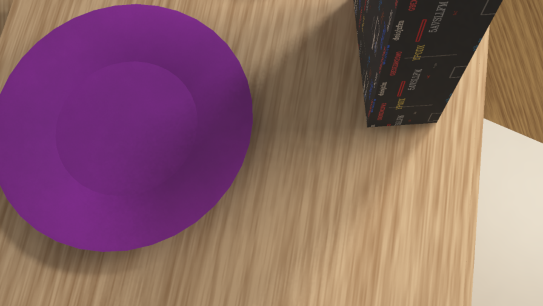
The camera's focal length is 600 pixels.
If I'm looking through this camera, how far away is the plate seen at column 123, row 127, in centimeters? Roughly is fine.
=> 34cm.
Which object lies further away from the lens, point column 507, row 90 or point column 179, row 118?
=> Point column 507, row 90.
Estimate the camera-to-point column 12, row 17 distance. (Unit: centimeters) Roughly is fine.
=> 37cm.
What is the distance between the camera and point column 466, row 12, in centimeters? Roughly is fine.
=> 23cm.
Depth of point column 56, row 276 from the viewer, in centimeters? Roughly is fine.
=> 32cm.
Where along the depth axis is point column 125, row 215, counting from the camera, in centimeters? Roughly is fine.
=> 32cm.
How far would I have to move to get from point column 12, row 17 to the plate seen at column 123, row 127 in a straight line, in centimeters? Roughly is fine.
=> 11cm.
